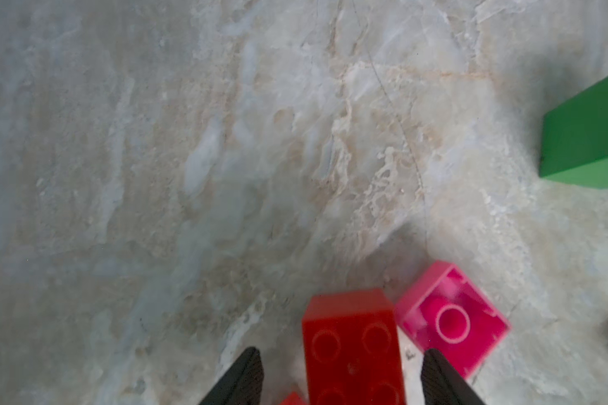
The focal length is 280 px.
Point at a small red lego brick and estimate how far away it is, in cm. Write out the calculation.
Position in the image: (350, 339)
Edges: (305, 362), (399, 350)
Span in pixels = sqrt((399 - 305)**2 + (362 - 350)**2) = 95 px
True span ~ 3.2 cm
Depth = focal length * true span / span in pixels = 280 * 3.2 / 95 = 9.4 cm
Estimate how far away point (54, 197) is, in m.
0.139
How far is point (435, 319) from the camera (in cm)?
10.9
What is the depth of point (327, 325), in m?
0.097
